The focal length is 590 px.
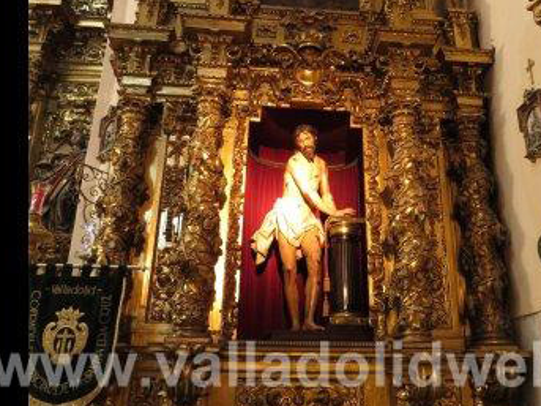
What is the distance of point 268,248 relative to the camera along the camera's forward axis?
5990mm

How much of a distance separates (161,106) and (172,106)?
16 centimetres

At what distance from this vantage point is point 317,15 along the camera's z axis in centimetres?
648

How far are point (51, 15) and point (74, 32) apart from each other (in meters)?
0.52

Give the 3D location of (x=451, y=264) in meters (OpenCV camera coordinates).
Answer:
(1.75, 0.59, 5.65)

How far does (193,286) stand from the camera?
528cm

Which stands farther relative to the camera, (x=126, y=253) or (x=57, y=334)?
(x=126, y=253)

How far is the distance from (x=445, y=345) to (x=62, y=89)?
7416 millimetres

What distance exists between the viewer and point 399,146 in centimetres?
583

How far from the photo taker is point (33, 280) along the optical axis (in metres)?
4.63

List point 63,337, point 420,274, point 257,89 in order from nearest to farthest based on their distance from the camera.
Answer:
point 63,337, point 420,274, point 257,89

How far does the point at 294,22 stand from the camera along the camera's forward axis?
254 inches

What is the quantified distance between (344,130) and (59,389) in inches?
150

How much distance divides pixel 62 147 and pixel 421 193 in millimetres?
6035

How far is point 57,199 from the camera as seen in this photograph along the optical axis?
8.52m

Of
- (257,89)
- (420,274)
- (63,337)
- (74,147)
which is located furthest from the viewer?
(74,147)

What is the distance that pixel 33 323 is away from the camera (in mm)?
4503

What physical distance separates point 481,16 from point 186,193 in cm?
387

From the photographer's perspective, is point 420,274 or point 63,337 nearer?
point 63,337

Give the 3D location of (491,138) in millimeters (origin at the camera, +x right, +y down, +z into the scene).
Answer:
(2349, -682, 6079)

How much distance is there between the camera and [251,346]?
5158mm

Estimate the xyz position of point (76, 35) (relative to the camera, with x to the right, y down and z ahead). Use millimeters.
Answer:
(-3251, -2822, 10094)
